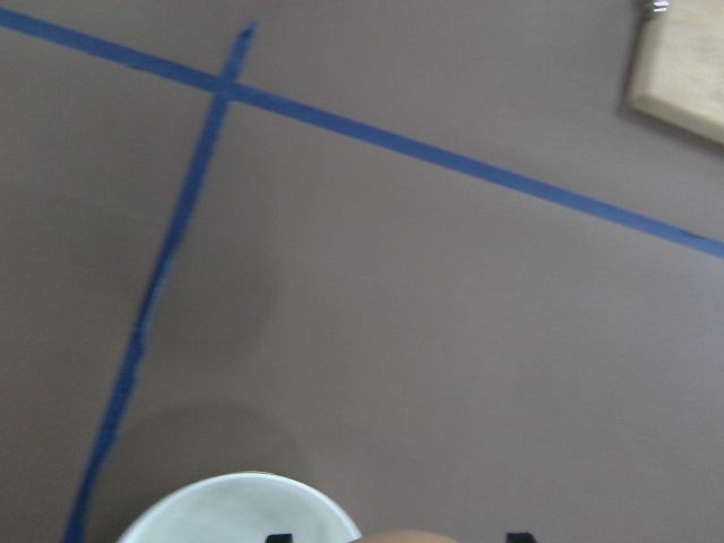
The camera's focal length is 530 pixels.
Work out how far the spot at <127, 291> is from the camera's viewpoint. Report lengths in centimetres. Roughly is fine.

~27 centimetres.

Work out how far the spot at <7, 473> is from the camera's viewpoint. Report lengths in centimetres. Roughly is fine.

~25 centimetres.

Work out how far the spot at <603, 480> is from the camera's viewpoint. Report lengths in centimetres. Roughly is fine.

~31 centimetres.

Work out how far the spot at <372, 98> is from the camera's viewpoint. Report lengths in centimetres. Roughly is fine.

~30 centimetres.

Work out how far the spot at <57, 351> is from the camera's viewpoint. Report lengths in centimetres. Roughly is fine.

~26 centimetres.

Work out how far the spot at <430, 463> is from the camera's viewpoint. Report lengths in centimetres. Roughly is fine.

~29 centimetres.

